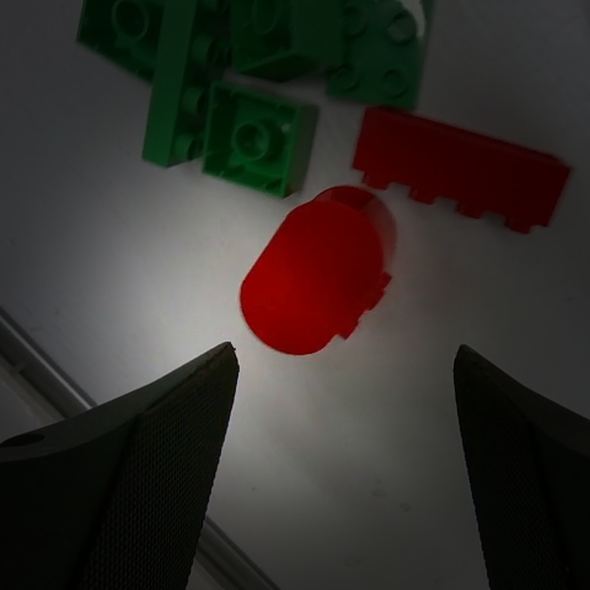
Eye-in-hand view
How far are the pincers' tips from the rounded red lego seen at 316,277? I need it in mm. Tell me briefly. About 32 millimetres straight-line.
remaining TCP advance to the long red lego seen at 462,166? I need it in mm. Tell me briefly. Roughly 41 millimetres.
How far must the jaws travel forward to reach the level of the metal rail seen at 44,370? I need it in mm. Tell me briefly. The metal rail seen at 44,370 is 49 millimetres ahead.
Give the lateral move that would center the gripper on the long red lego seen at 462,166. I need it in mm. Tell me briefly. Around 36 millimetres right.
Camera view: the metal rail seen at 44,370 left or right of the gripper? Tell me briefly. That's left.
